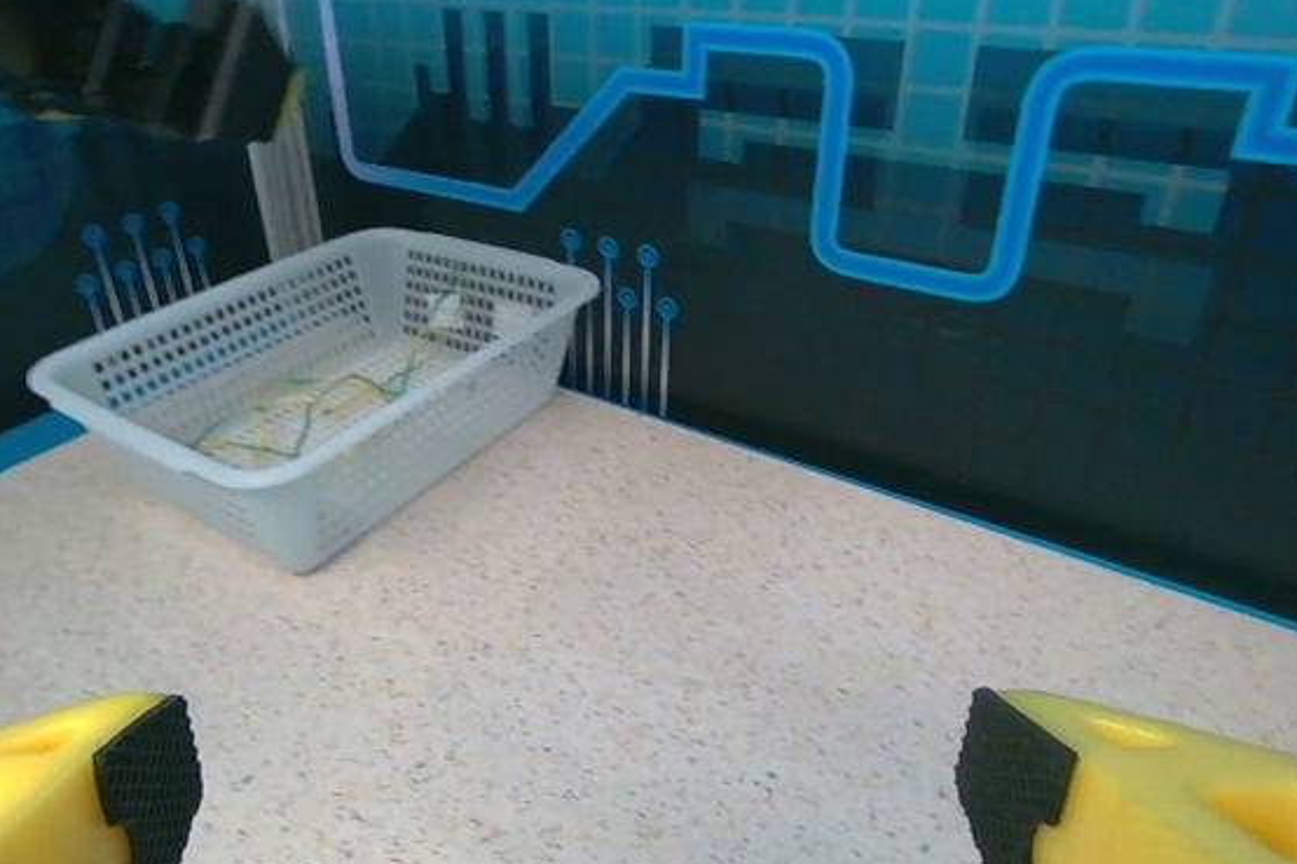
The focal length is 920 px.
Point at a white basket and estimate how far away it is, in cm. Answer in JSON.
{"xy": [406, 343], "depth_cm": 84.7}
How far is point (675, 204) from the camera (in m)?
0.671
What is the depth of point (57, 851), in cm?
7.2
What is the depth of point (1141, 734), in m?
0.078
